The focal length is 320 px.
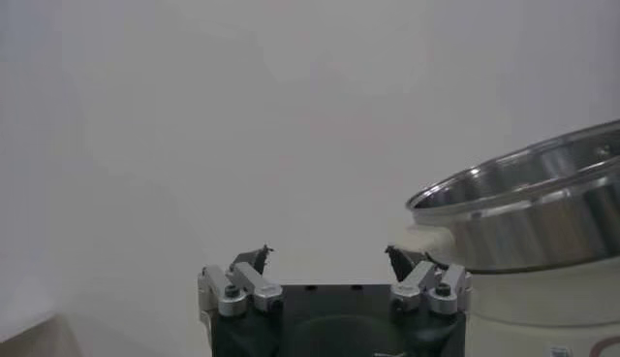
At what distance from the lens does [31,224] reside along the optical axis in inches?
22.99

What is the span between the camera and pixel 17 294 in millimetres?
589

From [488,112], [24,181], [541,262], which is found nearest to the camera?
[541,262]

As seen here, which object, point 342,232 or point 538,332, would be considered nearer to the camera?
point 538,332

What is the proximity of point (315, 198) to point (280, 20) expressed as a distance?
0.356 m

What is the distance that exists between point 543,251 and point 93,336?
29.31 inches

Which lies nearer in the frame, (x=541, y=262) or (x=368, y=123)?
(x=541, y=262)

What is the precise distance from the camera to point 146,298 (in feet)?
2.009

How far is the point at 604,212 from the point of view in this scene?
9.72 inches

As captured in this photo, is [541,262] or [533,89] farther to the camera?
[533,89]

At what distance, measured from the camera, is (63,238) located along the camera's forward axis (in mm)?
592

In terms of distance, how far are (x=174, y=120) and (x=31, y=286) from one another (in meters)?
0.409

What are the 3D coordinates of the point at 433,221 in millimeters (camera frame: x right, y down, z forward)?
(134, 46, 350)

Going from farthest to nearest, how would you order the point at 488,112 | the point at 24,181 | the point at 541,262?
the point at 488,112, the point at 24,181, the point at 541,262

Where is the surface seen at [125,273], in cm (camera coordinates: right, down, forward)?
(-35.7, 17.8, 60.6)

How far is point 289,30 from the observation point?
626 millimetres

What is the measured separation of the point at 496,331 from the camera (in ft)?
1.078

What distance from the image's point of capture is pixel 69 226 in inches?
23.28

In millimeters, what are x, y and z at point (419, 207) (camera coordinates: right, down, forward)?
(152, 38, 448)

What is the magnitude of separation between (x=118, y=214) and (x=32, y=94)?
26.1cm

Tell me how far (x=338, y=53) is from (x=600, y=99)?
0.608 meters

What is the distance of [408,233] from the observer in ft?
1.273

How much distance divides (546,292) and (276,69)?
0.544 metres
